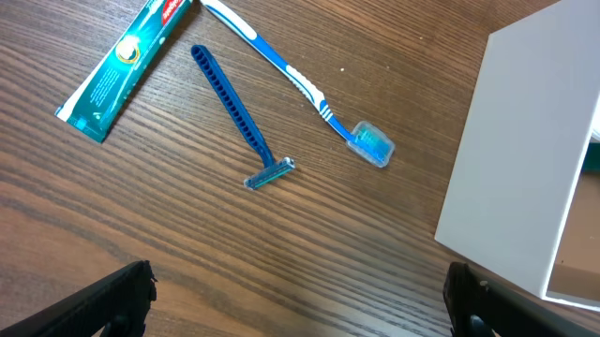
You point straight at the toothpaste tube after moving 14.9 centimeters left and 1.7 centimeters up.
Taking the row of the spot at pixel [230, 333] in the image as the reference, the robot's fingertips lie above it.
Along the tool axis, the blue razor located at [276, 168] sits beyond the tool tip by 13.6 centimeters.
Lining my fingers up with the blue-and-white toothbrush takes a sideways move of 5.5 centimeters right.
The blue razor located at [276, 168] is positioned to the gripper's left.
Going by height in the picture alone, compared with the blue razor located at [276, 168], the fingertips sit lower.
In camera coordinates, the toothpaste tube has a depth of 21.4 centimeters.
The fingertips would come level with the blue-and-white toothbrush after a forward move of 15.4 centimeters.
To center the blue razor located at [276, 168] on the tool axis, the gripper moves 1.8 centimeters left and 2.9 centimeters down.
